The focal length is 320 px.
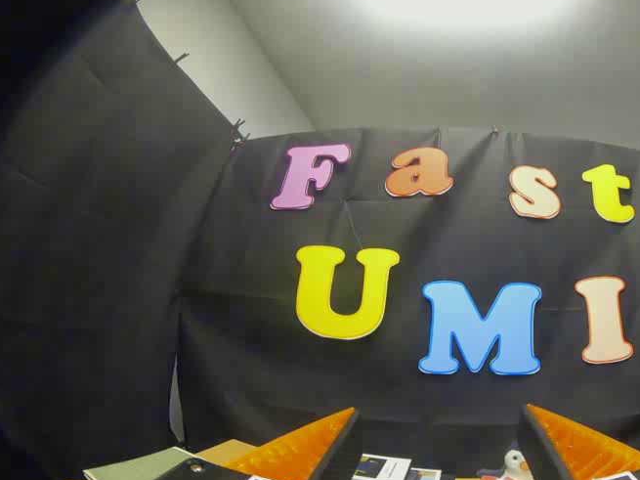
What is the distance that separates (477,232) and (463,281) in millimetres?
187

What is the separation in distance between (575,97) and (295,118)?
6.649 ft

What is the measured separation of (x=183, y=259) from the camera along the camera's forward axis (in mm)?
1178

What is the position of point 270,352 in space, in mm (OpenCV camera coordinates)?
(-184, 399, 985)

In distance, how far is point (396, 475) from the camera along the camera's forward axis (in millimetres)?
491

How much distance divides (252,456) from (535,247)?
3.180 ft

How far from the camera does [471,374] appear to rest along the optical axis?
72.3 centimetres

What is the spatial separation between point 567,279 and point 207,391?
128.9 centimetres

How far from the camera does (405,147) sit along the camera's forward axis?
1160 mm

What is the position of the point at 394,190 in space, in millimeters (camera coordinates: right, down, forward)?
(245, -199, 1076)

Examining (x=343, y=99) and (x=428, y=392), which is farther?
(x=343, y=99)

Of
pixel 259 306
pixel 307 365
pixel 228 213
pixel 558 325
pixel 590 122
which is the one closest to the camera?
pixel 558 325

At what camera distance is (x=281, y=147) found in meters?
1.379

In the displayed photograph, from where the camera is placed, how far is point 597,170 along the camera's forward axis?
2.689 ft

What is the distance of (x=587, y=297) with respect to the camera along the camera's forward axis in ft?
2.141

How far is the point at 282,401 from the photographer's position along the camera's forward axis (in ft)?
2.951

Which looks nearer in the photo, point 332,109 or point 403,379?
point 403,379
